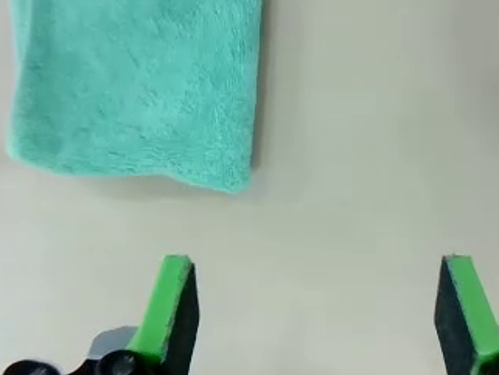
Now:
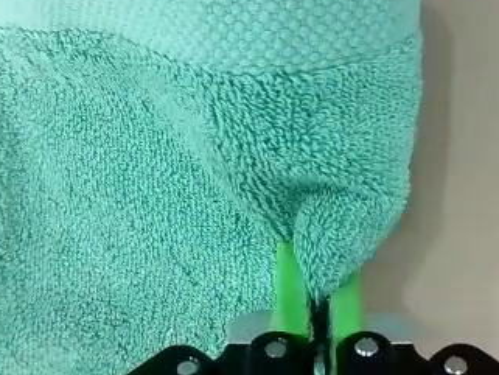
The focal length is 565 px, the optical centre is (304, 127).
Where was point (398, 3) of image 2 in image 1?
out of view
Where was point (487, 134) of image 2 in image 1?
out of view
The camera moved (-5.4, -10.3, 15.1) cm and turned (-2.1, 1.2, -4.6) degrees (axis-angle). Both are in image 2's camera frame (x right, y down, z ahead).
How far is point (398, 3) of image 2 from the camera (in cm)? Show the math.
Same point in image 1: out of view, so can't triangulate
Depth ≈ 12.5 cm
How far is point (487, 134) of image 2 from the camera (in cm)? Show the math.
Same point in image 1: out of view, so can't triangulate
Depth ≈ 15.2 cm
